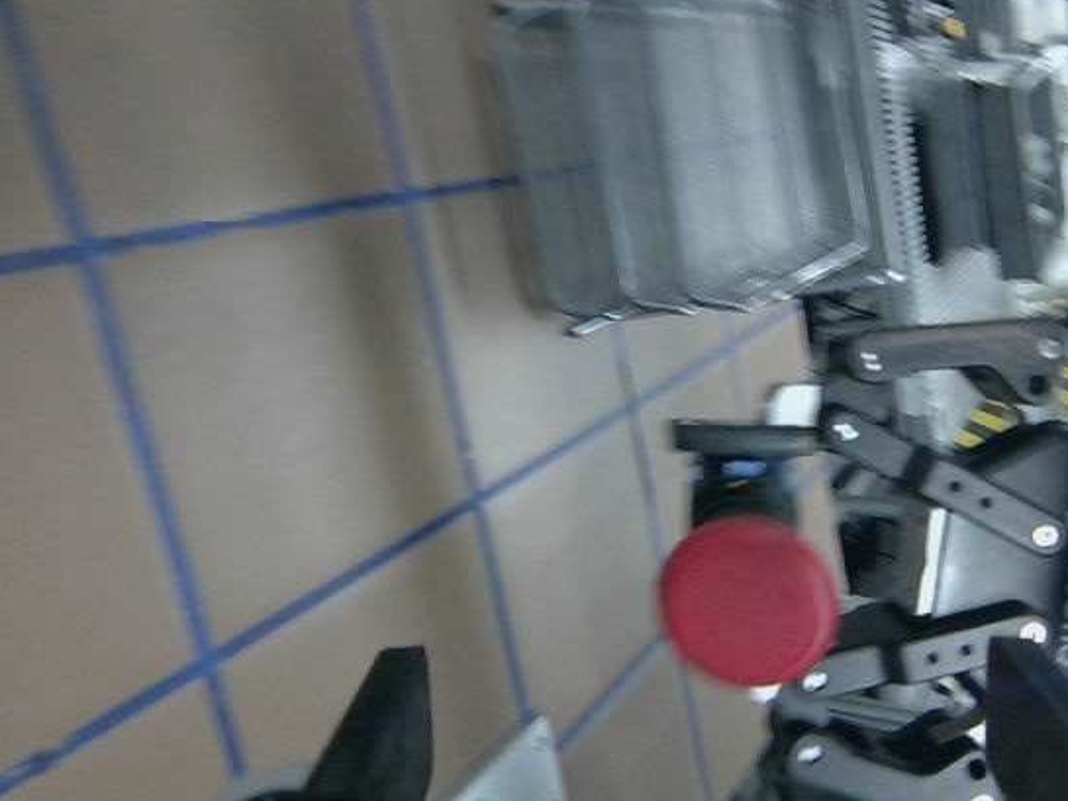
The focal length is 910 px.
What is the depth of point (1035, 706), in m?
0.126
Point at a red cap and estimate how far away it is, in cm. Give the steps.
Pixel: (749, 600)
Opposite edges: (661, 600), (835, 600)
Size in the image = 835 - 661 = 174 px
Real size ≈ 4.0 cm
Depth = focal length · real size / size in the image = 910 · 4.0 / 174 = 20.9 cm
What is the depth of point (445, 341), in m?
0.510
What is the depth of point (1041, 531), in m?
0.234
